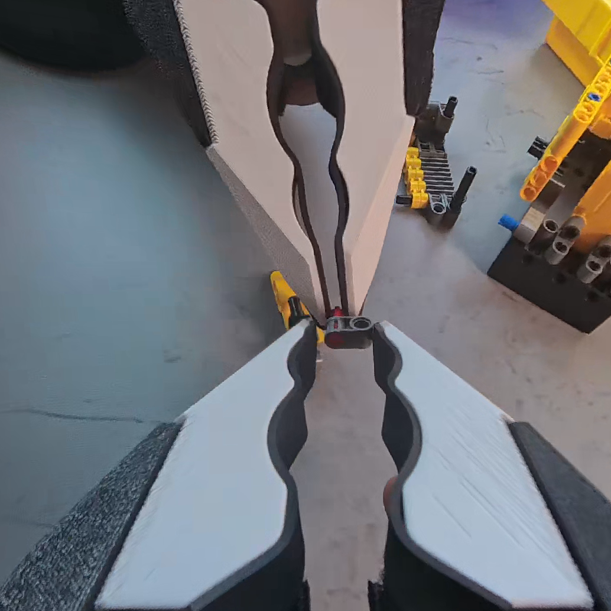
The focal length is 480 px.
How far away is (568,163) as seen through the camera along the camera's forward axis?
242 millimetres

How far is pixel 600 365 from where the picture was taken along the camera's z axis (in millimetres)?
206

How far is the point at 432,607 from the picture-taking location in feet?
0.210

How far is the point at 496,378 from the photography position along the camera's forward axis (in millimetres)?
198

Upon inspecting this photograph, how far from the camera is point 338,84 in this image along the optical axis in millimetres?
148

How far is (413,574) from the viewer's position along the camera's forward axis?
65 mm

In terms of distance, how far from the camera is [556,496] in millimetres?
71

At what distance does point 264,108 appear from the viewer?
5.88 inches

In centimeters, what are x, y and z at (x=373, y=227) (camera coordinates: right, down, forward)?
(2.3, -2.3, 15.3)

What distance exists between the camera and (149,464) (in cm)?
8.4
